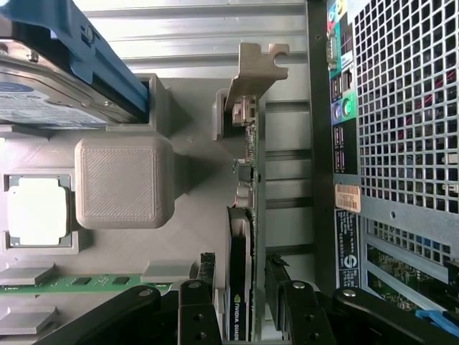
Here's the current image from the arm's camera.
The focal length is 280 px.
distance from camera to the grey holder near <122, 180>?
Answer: From the look of it, the grey holder near <122, 180> is 3.4in from the camera.
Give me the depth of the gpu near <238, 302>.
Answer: The gpu near <238, 302> appears at a camera distance of 6.1in.
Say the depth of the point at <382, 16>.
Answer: The point at <382, 16> is at a depth of 5.8in.
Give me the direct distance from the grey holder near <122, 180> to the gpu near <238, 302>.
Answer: Measured in 3D, the distance from the grey holder near <122, 180> to the gpu near <238, 302> is 4.1in.
